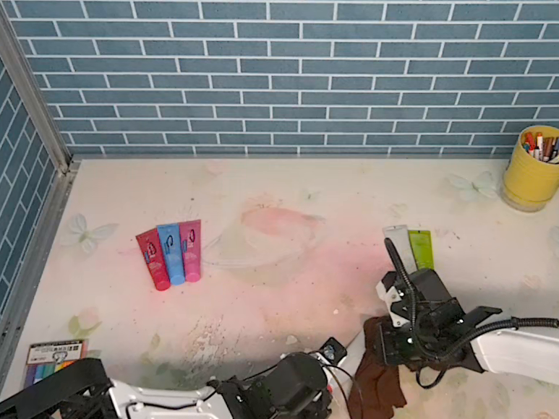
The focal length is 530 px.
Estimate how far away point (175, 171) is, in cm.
121.6
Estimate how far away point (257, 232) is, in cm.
110.3
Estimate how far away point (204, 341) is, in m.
0.95
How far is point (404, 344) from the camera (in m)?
0.81
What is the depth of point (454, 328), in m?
0.69
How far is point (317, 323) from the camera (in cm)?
97.5
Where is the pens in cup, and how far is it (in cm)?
(547, 148), 109.3 cm
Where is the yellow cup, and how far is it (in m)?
(543, 155), 1.095 m
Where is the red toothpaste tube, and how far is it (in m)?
(150, 244), 1.061 m
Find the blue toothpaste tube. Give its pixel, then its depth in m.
(169, 233), 1.080 m
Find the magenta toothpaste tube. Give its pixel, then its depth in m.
(190, 232), 1.081 m
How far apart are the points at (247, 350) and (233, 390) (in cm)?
26.8
